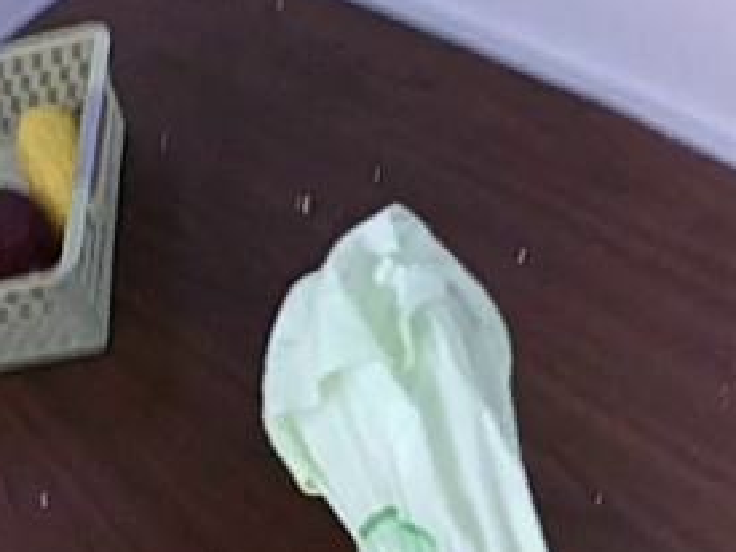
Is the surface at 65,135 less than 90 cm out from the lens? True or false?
True.
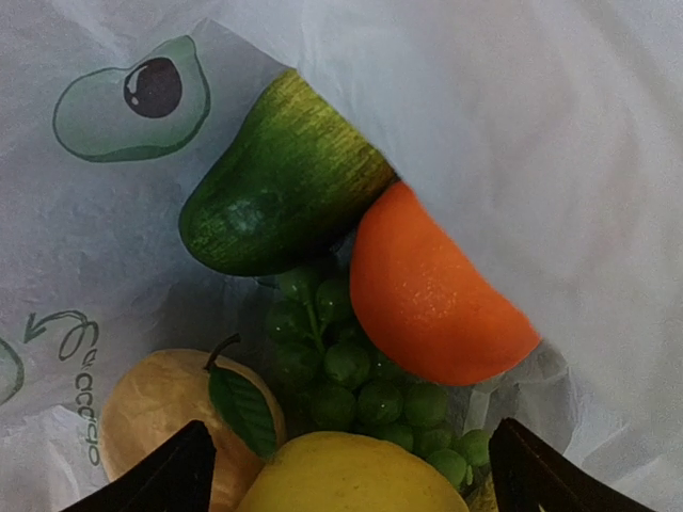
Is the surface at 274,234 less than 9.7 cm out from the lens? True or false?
False.
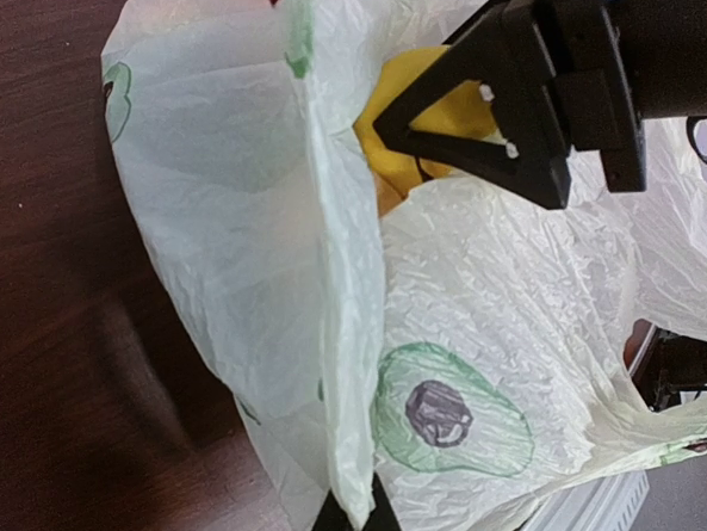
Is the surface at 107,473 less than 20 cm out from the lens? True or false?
True.
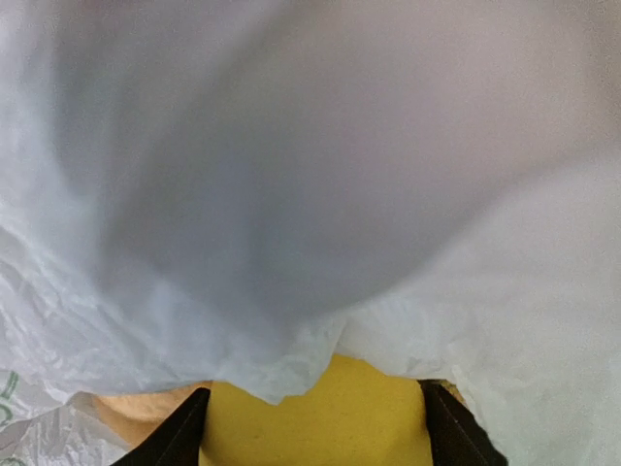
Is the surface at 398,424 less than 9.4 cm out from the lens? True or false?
True.
